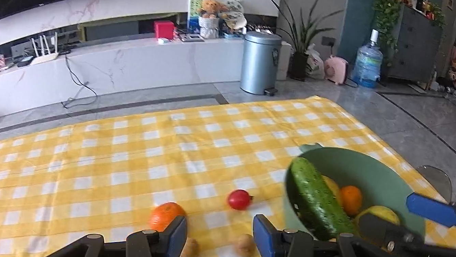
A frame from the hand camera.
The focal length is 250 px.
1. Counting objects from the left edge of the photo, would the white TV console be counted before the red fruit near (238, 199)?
yes
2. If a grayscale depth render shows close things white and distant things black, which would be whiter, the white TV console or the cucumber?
the cucumber
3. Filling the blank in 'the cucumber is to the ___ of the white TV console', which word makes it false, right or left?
left
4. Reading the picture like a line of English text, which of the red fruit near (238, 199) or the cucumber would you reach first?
the red fruit
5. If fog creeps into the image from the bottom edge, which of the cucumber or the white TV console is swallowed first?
the cucumber
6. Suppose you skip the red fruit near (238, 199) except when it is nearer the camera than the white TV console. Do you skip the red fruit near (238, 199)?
no
